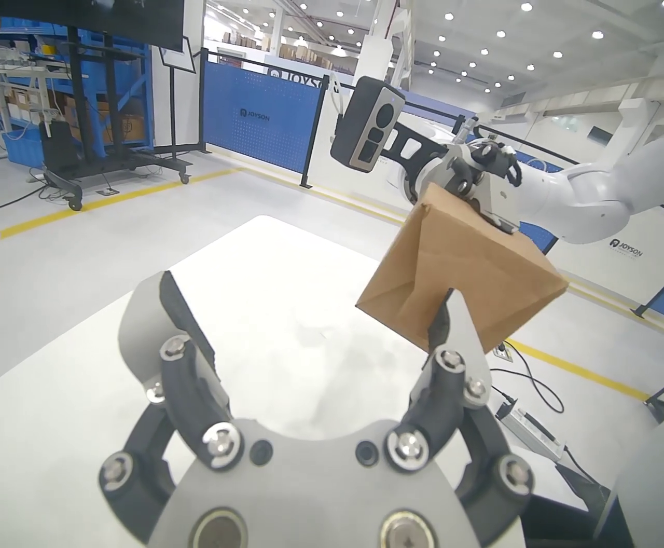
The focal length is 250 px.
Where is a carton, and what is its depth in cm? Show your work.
Location: (467, 271)
Edges: (392, 243), (525, 323)
Size in pixels = √((525 − 392)² + (323 − 243)²) = 155 px
Actual size ≈ 7.9 cm
Depth = focal length × actual size ÷ size in pixels = 250 × 7.9 ÷ 155 = 12.7 cm
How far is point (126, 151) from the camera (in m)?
2.08
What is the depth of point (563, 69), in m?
3.79
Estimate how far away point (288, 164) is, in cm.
309.7
